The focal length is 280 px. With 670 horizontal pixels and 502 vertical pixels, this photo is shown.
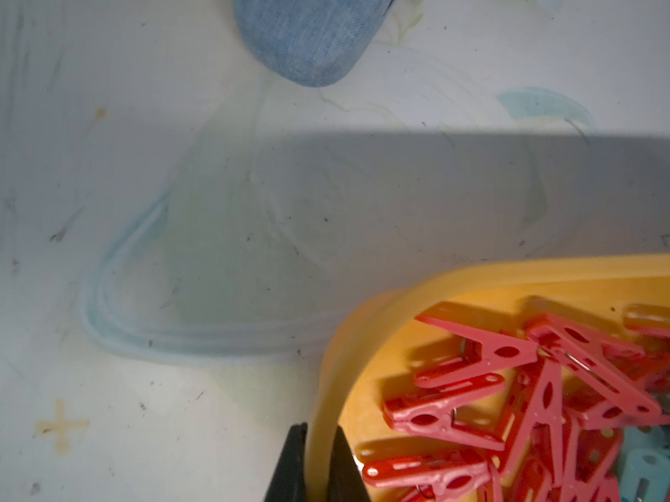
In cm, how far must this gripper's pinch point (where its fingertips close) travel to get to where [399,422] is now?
5.3

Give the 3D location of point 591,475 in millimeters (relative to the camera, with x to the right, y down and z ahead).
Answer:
(122, 100, 138)

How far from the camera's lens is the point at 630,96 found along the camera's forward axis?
16.8 cm

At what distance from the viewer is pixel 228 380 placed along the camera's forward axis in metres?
0.13

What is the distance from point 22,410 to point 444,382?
0.20 m

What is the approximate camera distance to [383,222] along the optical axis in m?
0.15

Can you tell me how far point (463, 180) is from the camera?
6.04 inches

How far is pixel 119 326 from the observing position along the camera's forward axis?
12.8 cm

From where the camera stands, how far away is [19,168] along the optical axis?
0.414 feet

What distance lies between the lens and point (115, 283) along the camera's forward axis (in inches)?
5.07

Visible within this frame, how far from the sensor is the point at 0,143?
12.6 centimetres

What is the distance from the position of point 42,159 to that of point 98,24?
0.221 feet

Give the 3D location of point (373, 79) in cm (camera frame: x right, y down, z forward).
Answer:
(1.9, -8.1, 15.0)

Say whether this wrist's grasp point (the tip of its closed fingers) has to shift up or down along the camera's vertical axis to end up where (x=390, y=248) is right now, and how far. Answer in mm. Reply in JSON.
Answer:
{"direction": "up", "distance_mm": 56}

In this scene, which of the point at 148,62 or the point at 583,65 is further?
the point at 583,65

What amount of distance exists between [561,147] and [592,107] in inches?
1.06

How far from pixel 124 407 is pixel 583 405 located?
0.22 meters

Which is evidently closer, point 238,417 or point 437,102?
point 238,417

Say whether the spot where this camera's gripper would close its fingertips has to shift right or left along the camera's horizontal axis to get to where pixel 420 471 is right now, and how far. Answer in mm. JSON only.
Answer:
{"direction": "right", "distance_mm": 46}

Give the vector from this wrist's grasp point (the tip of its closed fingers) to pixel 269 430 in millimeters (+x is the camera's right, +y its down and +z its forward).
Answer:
(-26, 28, 42)

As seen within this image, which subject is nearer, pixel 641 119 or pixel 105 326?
pixel 105 326

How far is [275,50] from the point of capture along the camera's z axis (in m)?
0.12

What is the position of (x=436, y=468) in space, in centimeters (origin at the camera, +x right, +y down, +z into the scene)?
(4.7, 9.5, 13.0)

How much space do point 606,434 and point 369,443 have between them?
0.12 metres

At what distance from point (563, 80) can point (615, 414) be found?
160 millimetres
